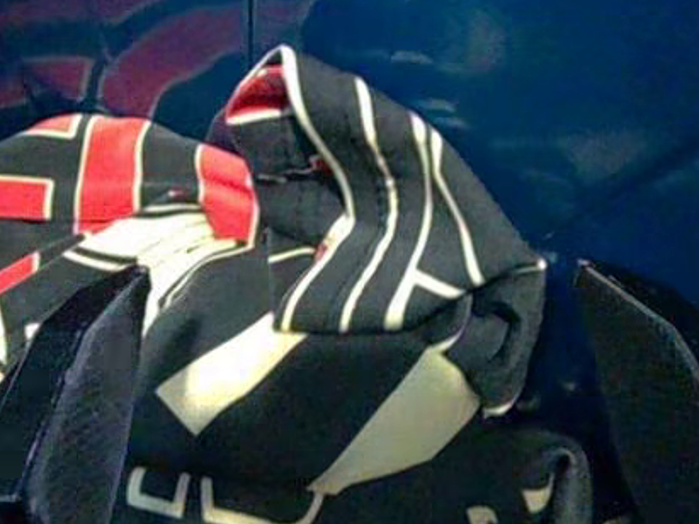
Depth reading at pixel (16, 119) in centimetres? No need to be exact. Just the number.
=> 22
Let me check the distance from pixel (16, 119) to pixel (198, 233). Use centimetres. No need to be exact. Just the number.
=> 7
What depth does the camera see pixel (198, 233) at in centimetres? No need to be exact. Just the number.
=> 23
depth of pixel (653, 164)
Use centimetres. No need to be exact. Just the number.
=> 15
